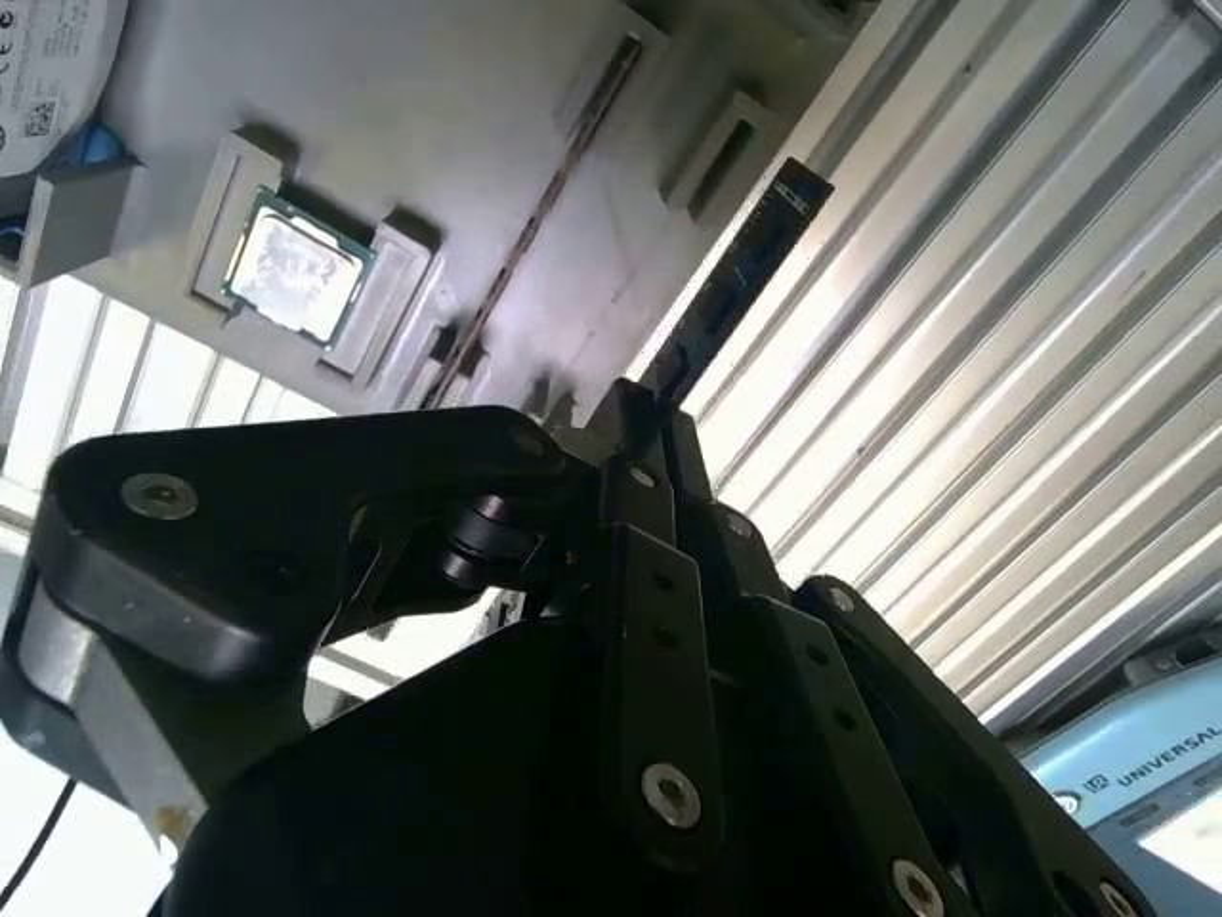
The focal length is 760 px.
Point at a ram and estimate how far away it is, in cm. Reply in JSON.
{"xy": [736, 287], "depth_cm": 13.7}
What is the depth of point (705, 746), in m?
0.070
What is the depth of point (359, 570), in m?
0.094
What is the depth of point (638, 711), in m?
0.070
